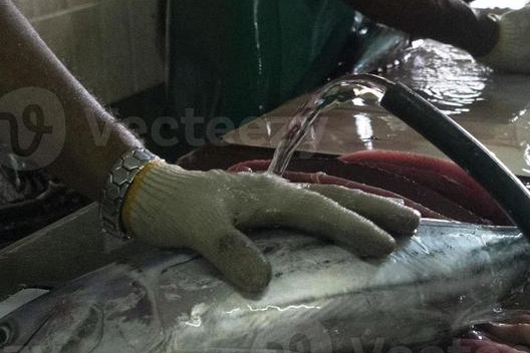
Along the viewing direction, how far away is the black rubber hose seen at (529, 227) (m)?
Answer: approx. 1.026 meters
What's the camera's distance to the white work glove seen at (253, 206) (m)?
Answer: approx. 1.082 meters
